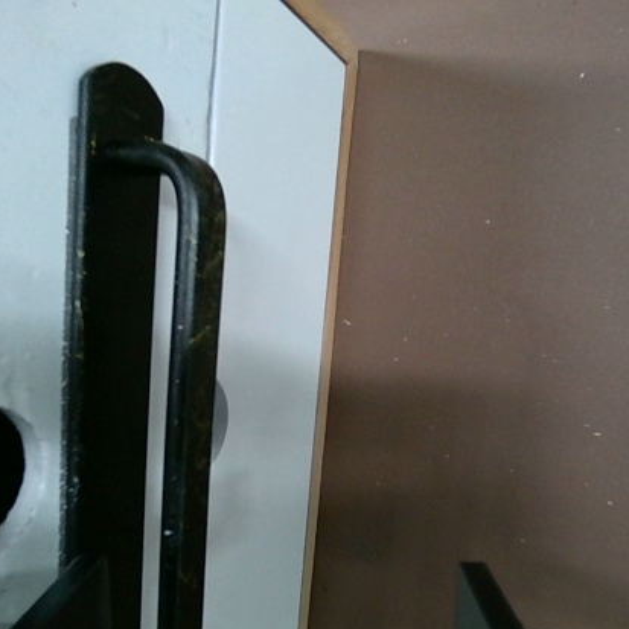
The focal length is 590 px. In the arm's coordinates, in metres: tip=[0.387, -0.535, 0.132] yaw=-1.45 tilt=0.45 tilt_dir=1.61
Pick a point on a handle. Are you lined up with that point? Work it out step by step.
Handle: pixel (186, 427)
Spot straight below the gripper: (425, 480)
Error right in the picture ≈ -0.016 m
Error up in the picture ≈ 0.050 m
Picture right, in the arm's axes = (cos(yaw), sin(yaw)) = (cos(-1.45), sin(-1.45)) = (0.121, -0.993)
Picture up, in the arm's axes = (-sin(yaw), cos(yaw)) = (0.993, 0.121)
Move = error right · picture right + error up · picture up = -0.016 · (0.121, -0.993) + 0.050 · (0.993, 0.121) = (0.048, 0.022) m
Goal = tip + move = (0.387, -0.535) + (0.048, 0.022) = (0.435, -0.513) m
Distance to move = √(0.048² + 0.022²) = 0.053 m
Lined up (within 0.02 m)? 0.053 ≥ 0.02, so no
